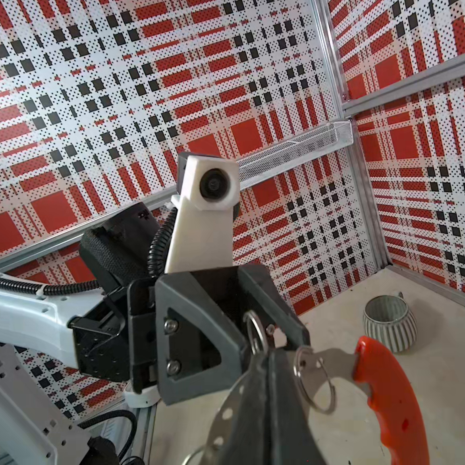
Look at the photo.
Does a 20 cm opening suffice to grasp the ribbed grey cup seen at x=388, y=323 across its width? True or false? Answer: True.
What's the camera's distance to the ribbed grey cup seen at x=388, y=323 in centimetres? Round it. Answer: 51 cm.
